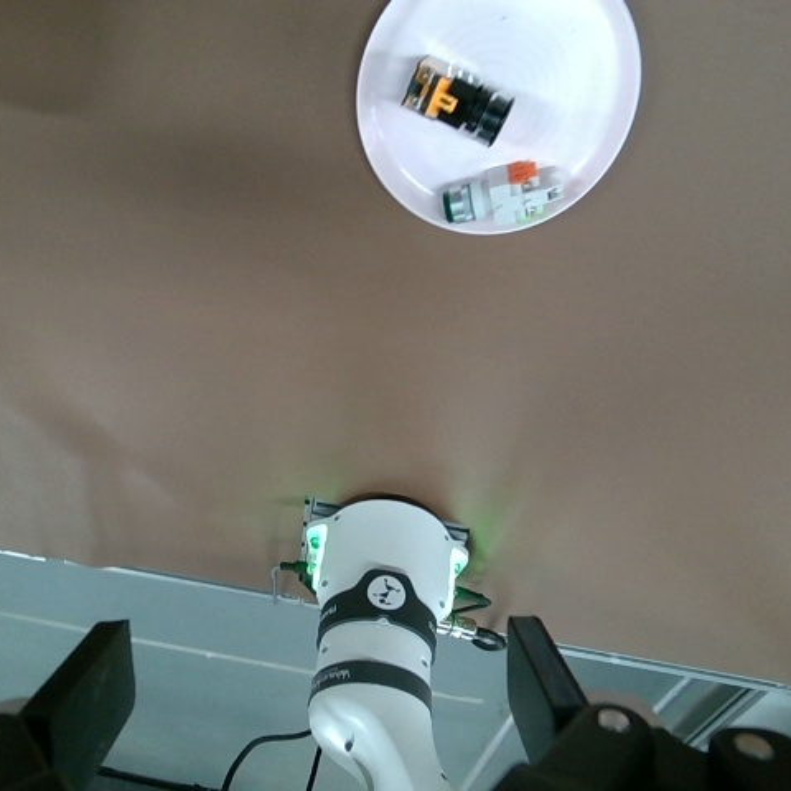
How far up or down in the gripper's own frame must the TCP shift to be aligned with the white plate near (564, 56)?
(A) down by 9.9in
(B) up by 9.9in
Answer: (B) up by 9.9in
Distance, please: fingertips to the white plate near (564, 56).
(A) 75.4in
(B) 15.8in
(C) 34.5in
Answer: (B) 15.8in
